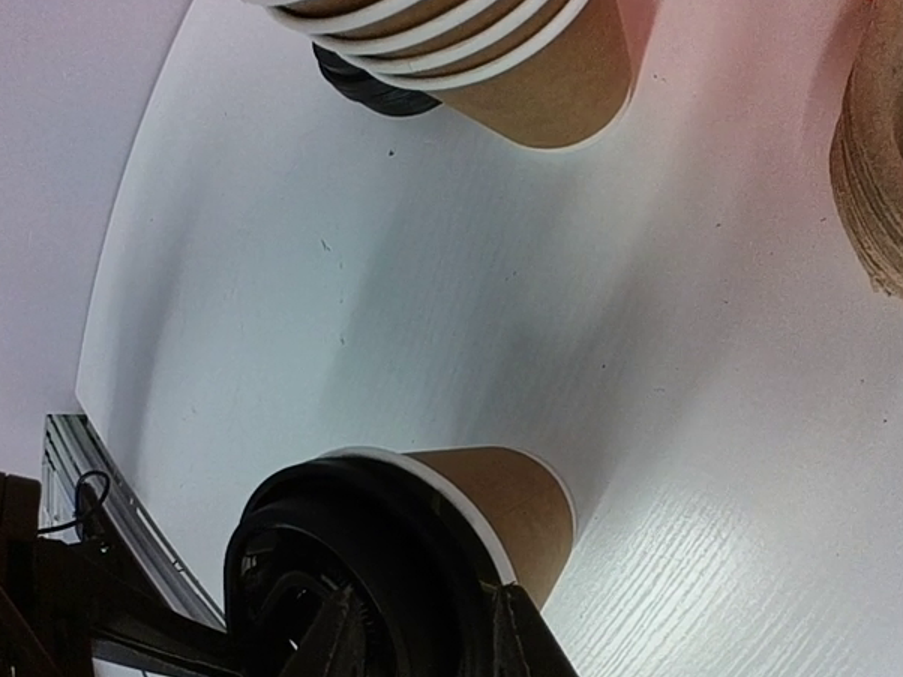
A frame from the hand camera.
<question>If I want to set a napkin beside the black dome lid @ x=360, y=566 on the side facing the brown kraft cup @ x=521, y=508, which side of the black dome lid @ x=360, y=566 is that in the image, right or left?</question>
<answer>right</answer>
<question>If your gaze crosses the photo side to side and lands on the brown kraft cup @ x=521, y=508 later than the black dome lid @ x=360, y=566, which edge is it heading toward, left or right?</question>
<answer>right</answer>
